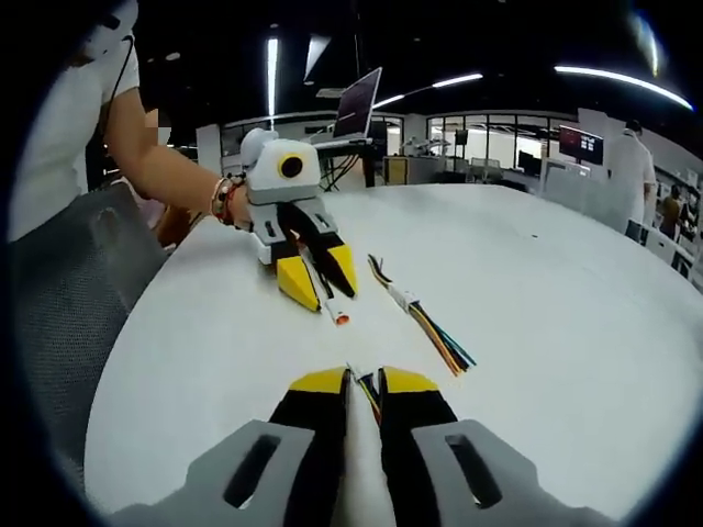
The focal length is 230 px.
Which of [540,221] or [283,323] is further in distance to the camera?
[540,221]

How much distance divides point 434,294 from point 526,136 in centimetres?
626.3

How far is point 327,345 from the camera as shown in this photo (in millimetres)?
148

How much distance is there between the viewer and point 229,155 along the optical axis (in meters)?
4.84

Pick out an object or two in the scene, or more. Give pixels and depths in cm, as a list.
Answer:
- white table (550, 284): 19.2 cm
- laptop (357, 103): 63.5 cm

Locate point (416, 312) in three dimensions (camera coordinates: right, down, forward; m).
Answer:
(0.042, 0.034, 0.166)

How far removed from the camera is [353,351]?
14.3cm

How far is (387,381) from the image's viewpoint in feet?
0.31

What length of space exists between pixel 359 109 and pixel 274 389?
0.76m

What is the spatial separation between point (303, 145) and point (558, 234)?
47.8 cm

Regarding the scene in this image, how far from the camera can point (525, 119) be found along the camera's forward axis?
3.68 m

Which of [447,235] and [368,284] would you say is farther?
[447,235]

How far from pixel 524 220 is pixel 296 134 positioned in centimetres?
634.2

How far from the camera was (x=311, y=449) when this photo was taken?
0.162 ft

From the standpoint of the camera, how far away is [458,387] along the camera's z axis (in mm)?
112

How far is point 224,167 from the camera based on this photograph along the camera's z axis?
489.4 cm

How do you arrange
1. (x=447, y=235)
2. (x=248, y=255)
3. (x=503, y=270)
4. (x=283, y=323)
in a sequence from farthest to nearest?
(x=447, y=235), (x=248, y=255), (x=503, y=270), (x=283, y=323)

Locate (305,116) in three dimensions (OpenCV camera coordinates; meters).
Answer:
(-1.445, -4.013, 5.151)
